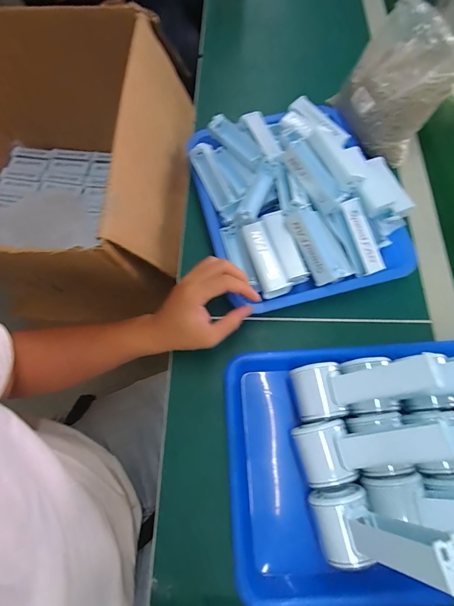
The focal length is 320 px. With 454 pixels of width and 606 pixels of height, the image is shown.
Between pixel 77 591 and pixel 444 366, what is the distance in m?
0.377

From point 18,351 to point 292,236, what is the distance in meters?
0.368

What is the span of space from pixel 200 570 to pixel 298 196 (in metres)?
0.481

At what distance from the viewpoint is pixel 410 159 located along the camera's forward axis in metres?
0.522

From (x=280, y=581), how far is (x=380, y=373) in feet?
0.764

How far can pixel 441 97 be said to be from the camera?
1.498 feet

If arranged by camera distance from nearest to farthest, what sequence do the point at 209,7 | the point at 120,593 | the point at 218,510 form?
the point at 120,593
the point at 218,510
the point at 209,7

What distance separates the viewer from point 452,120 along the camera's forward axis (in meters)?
0.650

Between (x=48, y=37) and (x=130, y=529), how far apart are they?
0.802 meters

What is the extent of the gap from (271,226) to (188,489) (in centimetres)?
37.4

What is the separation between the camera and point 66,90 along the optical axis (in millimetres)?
700

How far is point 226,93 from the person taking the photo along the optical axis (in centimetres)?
69.8

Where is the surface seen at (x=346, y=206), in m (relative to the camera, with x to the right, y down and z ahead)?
(0.158, -0.127, 0.418)

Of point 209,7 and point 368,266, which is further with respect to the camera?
point 209,7

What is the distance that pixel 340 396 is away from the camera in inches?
13.36

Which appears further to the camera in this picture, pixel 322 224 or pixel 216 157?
pixel 216 157

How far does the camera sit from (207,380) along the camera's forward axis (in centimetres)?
46.4

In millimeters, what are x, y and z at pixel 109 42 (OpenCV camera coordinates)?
(-216, -477, 582)

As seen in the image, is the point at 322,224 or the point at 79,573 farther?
the point at 322,224

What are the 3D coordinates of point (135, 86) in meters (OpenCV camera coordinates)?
(-0.112, -0.266, 0.392)

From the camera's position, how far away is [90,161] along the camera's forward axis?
763mm

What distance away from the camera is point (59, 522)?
277mm

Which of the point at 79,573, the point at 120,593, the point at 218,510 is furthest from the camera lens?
the point at 218,510
